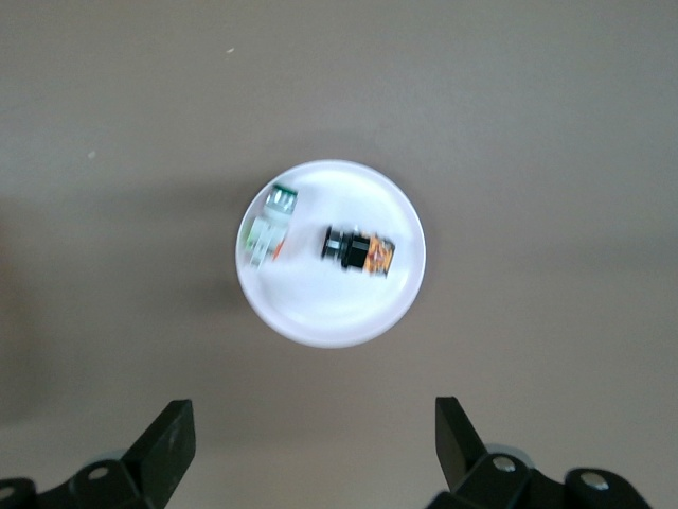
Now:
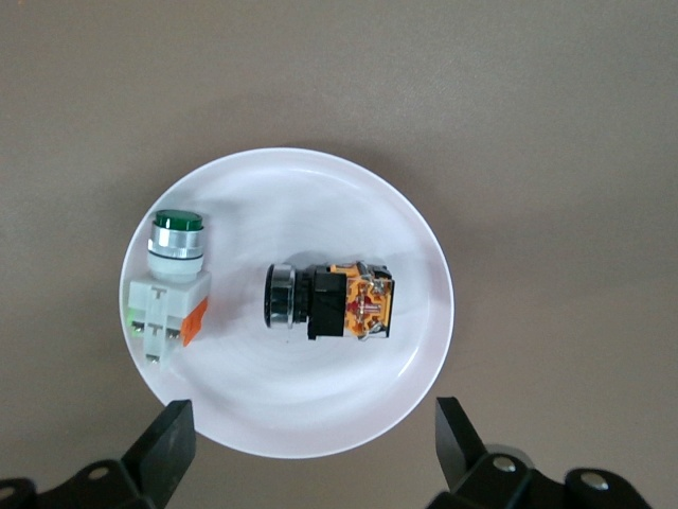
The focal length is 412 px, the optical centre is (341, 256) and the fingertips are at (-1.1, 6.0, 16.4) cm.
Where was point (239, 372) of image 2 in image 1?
[293, 287]
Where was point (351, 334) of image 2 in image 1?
[366, 272]
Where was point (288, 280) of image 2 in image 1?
[339, 235]
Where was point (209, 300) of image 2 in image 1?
[285, 241]
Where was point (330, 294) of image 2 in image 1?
[360, 246]
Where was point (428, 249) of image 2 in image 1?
[416, 235]
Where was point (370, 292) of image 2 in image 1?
[381, 250]
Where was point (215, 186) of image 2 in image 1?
[306, 176]
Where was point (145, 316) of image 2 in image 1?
[258, 239]
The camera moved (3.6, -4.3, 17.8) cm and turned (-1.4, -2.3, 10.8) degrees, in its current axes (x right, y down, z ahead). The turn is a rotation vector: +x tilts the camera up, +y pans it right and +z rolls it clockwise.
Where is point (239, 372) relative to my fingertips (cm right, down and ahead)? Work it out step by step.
Match in image 1: (293, 287)
Lens distortion: small
Corrected for the turn = (293, 287) rotated by (1.4, 2.3, -10.8) degrees = (315, 284)
Shift in y = 284 - 372 = -88 px
Pixels from centre = 284 - 256 = 28 px
Depth = (focal length · move down - pixels from centre · move ahead) / shift = (412 · (-4.3) - 28 · 17.8) / (-88) = (-1771.6 - 498.4) / (-88) = -2270 / (-88) = 25.8 cm
Right of the camera = (x - centre x) · depth / focal length = (239 - 341) · 25.8 / 412 = -6.4 cm
Down from the camera = (y - centre y) · depth / focal length = (372 - 256) · 25.8 / 412 = 7.3 cm
Offset = (right, down, depth) - fingertips = (-6.4, 7.3, 25.8) - (-1.1, 6.0, 16.4) = (-5.3, 1.3, 9.4) cm
Would closing now pinch that exact spot? no
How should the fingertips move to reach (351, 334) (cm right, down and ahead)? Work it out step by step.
Match in image 1: (366, 272)
Lens distortion: small
Corrected for the turn = (366, 272) rotated by (1.4, 2.3, -10.8) degrees = (384, 255)
Shift in y = 255 - 334 = -79 px
Pixels from centre = 255 - 256 = -1 px
Depth = (focal length · move down - pixels from centre · move ahead) / shift = (412 · (-4.3) - (-1) · 17.8) / (-79) = (-1771.6 - (-17.8)) / (-79) = -1753.8 / (-79) = 22.2 cm
Right of the camera = (x - centre x) · depth / focal length = (351 - 341) · 22.2 / 412 = 0.5 cm
Down from the camera = (y - centre y) · depth / focal length = (334 - 256) · 22.2 / 412 = 4.2 cm
Offset = (right, down, depth) - fingertips = (0.5, 4.2, 22.2) - (-1.1, 6.0, 16.4) = (1.6, -1.8, 5.8) cm
Would closing now pinch that exact spot? no
